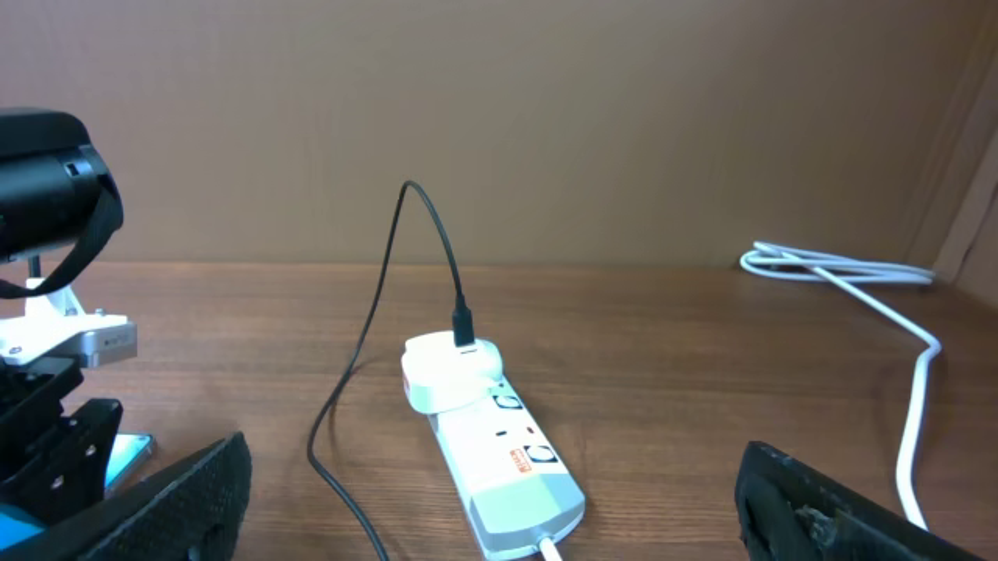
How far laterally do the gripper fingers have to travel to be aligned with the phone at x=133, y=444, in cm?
left 24.5 centimetres
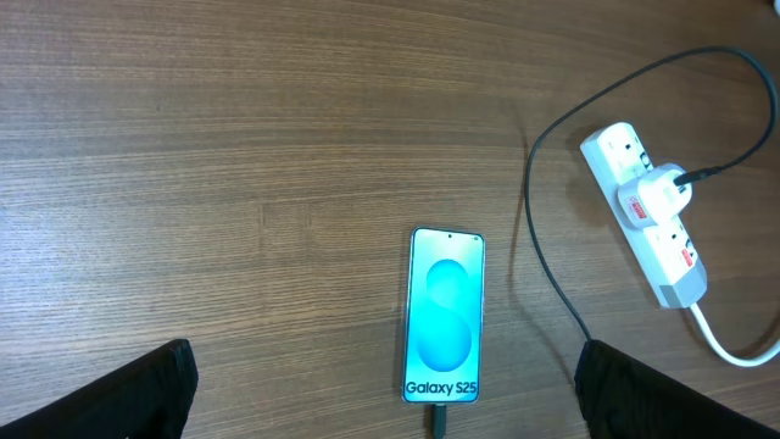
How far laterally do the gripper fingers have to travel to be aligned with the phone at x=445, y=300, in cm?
right 4.7 centimetres
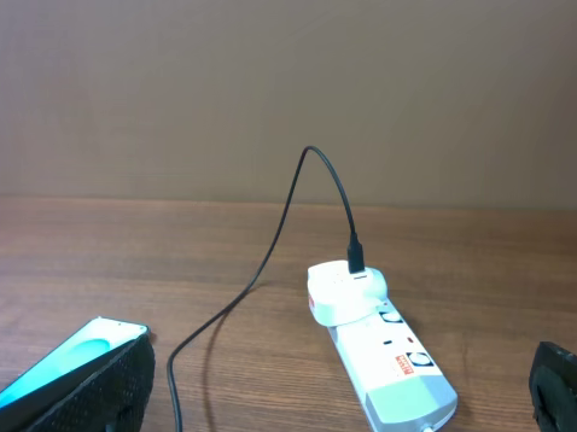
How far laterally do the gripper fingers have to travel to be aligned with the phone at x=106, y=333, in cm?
left 22.3 centimetres
